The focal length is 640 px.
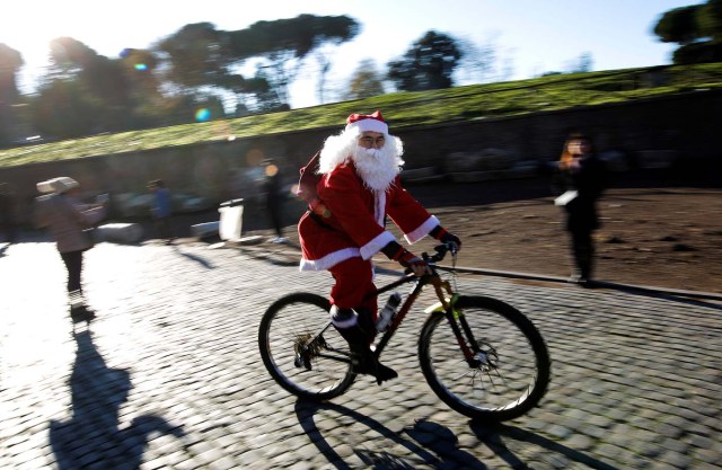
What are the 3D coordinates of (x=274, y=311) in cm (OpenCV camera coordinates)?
(-58, 51, 428)

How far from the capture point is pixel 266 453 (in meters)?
3.42

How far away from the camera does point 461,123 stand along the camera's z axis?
66.3 feet

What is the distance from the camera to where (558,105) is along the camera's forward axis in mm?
21438

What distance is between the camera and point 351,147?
3674 mm

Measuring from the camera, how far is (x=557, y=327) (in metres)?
5.30

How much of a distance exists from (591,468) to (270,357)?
2.19m

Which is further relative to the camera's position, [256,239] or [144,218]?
[144,218]

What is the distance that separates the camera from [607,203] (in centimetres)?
1279

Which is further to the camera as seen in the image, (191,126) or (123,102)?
(123,102)

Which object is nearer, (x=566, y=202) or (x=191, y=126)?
(x=566, y=202)

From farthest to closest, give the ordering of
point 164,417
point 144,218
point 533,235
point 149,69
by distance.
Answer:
point 149,69 > point 144,218 > point 533,235 > point 164,417

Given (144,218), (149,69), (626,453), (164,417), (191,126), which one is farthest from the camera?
(149,69)

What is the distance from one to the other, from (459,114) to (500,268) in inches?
608

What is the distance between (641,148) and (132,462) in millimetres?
17925

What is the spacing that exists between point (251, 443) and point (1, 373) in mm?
3212

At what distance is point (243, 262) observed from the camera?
10.6 meters

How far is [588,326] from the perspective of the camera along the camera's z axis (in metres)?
5.25

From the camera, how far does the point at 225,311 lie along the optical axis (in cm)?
691

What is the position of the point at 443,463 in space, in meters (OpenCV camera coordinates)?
(0.41, 1.12, 3.13)

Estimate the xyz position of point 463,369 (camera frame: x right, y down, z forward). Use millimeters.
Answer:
(582, 766, 3645)

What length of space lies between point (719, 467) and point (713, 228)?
779 cm

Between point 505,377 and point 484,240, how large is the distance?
741 centimetres
